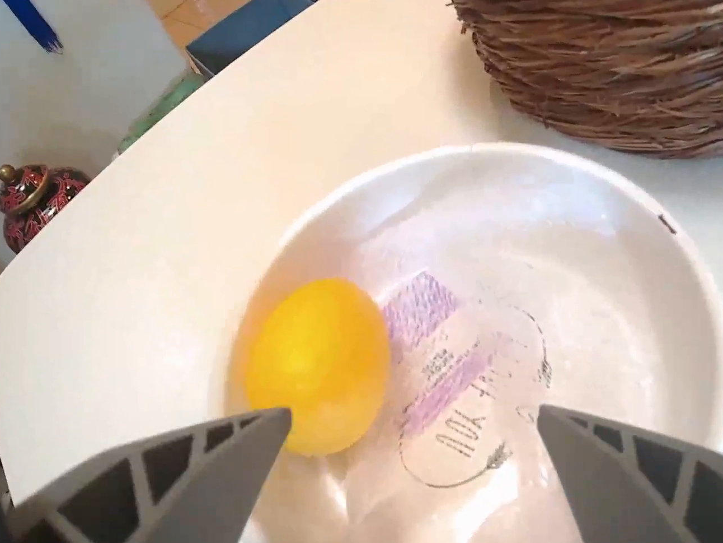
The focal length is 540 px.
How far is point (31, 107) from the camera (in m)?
1.118
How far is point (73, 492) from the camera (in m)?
0.075
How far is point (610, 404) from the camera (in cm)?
15.7
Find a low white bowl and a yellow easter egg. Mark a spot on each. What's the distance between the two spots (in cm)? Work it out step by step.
Low white bowl: pixel (699, 332), depth ≈ 13.4 cm
Yellow easter egg: pixel (311, 377), depth ≈ 14.9 cm
Offset across the image ≈ 10.2 cm
Depth offset = 14.9 - 13.4 = 1.5 cm
Total distance = √(offset across the image² + depth offset²) = √(10.2² + 1.5²) = 10.3 cm
